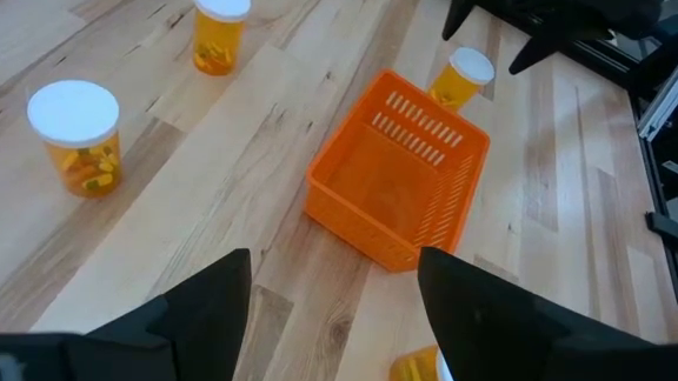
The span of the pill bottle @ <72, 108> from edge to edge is 44 mm.
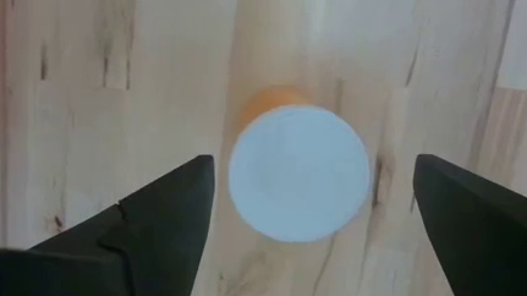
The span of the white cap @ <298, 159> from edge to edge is 44 mm.
